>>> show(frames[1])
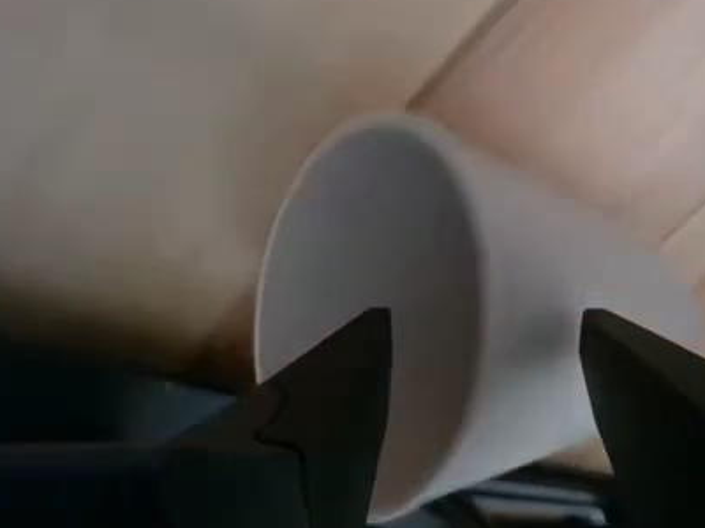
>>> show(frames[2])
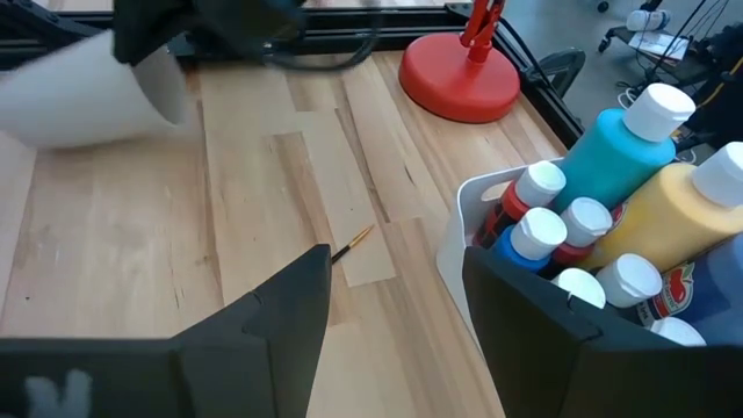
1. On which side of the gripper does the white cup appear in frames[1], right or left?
right
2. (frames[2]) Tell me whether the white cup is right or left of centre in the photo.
left
